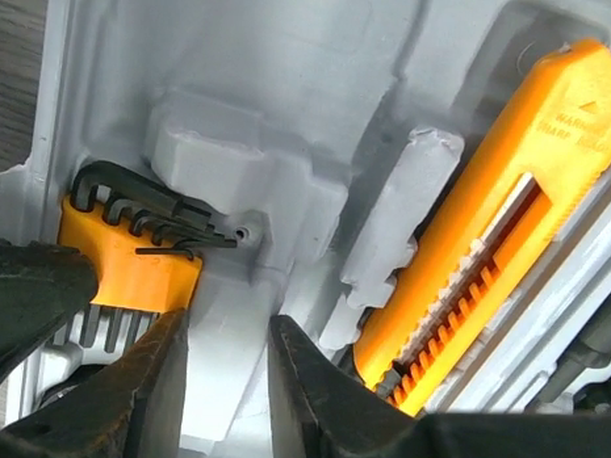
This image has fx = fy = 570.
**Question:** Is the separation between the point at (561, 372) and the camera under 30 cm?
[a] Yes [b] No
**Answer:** [a] Yes

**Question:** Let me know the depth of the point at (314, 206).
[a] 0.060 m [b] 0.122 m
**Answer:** [b] 0.122 m

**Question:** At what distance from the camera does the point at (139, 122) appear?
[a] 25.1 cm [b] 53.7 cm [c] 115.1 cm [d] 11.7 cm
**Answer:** [d] 11.7 cm

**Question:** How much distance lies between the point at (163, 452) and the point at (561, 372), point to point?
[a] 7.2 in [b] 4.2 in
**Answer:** [b] 4.2 in

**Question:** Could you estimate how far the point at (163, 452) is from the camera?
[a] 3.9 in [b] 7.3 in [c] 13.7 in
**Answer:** [a] 3.9 in

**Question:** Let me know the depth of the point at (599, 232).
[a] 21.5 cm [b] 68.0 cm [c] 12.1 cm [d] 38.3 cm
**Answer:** [c] 12.1 cm

